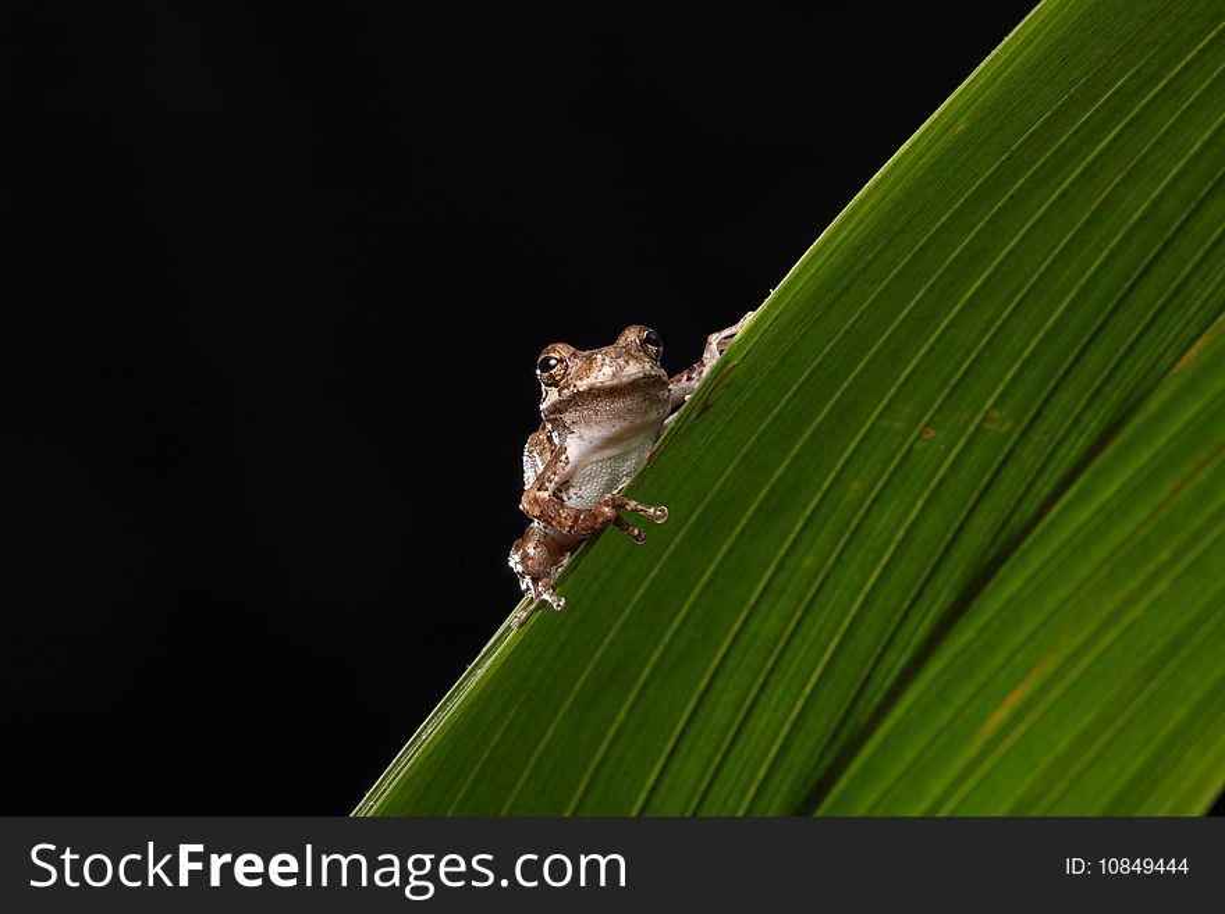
depth at the frog @ column 595, row 445 - 19.1 cm
nearest pick (the point at column 599, row 404, the point at column 1009, row 291) - The point at column 1009, row 291
the point at column 1093, row 52 distance to camera - 12.3 cm
